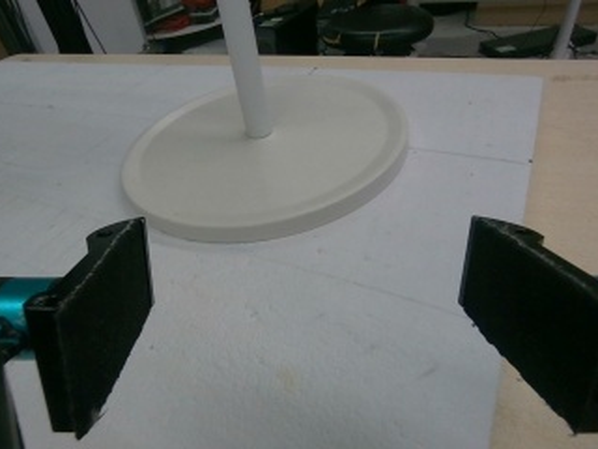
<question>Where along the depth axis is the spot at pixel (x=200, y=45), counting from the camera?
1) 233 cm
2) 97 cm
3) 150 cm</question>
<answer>1)</answer>
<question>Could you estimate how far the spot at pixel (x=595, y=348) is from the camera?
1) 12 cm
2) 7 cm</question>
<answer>2)</answer>
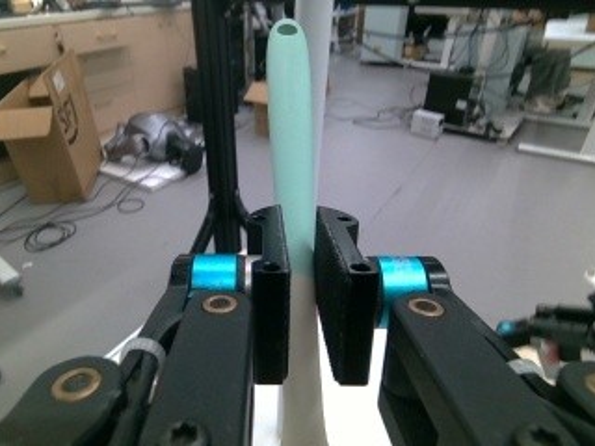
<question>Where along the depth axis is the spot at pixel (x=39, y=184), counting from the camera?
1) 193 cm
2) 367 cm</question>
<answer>1)</answer>
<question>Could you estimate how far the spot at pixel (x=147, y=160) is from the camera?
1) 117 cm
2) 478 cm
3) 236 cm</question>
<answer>3)</answer>
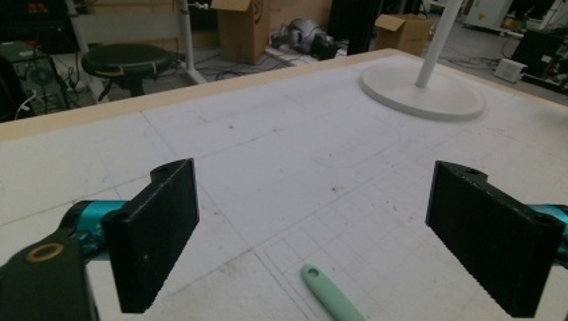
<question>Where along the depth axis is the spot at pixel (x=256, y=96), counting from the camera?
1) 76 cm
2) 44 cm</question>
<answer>2)</answer>
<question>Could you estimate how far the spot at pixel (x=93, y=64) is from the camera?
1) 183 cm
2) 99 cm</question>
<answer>2)</answer>
